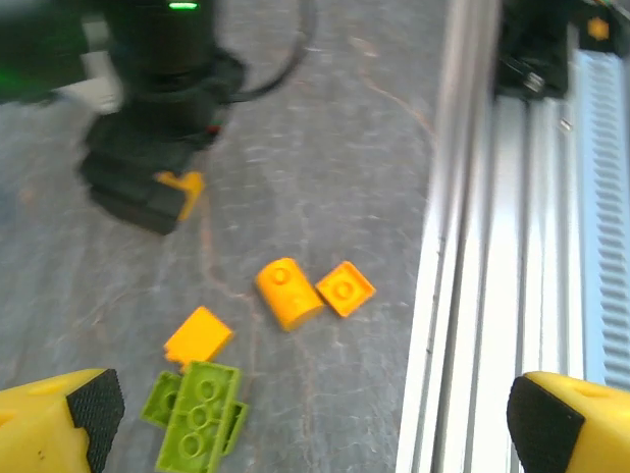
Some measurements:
### Is it the aluminium rail at (x=468, y=301) or the green lego at (x=196, y=418) that's closer to the camera?
the green lego

### I'd like to know the distance between the surface at (x=208, y=248) and the aluminium rail at (x=468, y=301). Roughly is fine. Write numbers in words.
two hundred eleven millimetres

### Does the surface at (x=356, y=30) fall at a range of less than 200 millimetres from the camera? Reply YES or NO.
NO

### From where the camera is, is the surface at (x=457, y=33) the more distant one compared to the surface at (x=600, y=295)? Reply YES or NO.
YES

